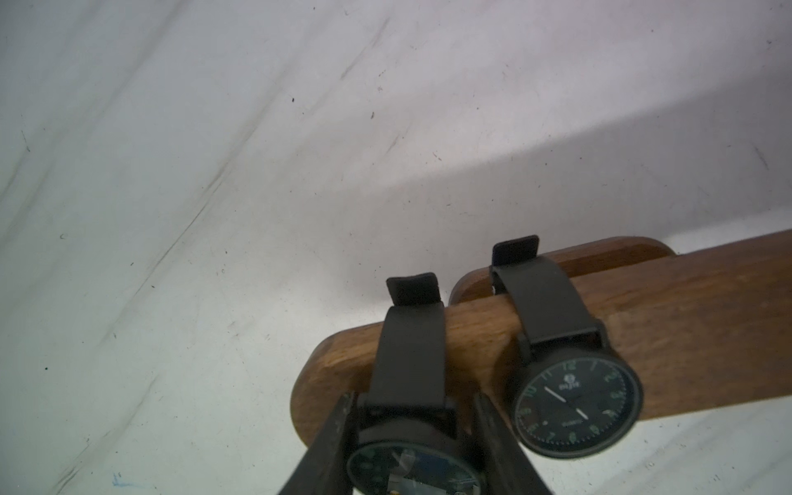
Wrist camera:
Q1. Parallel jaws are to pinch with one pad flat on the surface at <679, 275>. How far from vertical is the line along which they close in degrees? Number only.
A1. 54

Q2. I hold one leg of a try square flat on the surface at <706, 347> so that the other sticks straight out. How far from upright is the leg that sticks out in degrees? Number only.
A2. 11

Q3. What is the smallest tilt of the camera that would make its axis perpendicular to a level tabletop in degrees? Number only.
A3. 9

